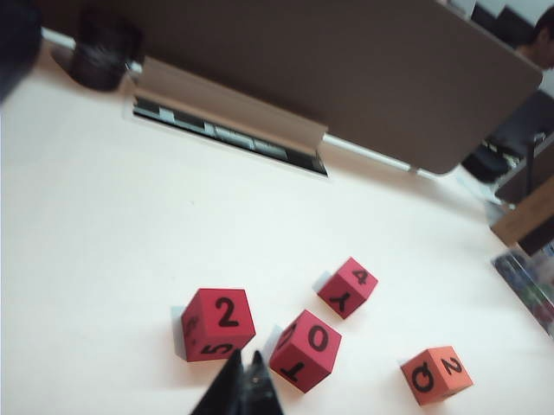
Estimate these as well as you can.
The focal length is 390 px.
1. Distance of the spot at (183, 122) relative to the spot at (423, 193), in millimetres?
It's about 608 mm.
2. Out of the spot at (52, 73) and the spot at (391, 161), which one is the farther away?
The spot at (391, 161), by depth.
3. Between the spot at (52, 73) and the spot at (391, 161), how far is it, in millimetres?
Estimated: 758 mm.
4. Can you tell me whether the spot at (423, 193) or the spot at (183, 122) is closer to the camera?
The spot at (183, 122), I think.
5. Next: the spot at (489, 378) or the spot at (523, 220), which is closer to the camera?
Should be the spot at (489, 378).
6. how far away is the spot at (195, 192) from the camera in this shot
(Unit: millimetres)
Roughly 550 mm.
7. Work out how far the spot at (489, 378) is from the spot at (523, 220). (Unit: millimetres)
Roughly 521 mm.
